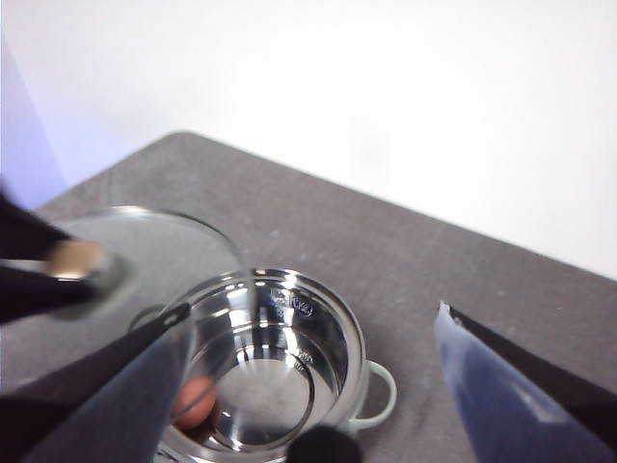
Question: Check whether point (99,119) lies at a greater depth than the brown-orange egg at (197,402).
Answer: yes

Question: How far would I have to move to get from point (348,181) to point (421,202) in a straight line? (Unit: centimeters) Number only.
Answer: 15.9

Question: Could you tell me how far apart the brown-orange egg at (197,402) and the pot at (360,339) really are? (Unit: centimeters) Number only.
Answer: 40.0

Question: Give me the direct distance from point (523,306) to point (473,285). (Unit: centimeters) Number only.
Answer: 7.7

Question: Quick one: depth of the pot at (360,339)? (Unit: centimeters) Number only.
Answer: 47.3

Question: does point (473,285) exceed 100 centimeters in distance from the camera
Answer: no

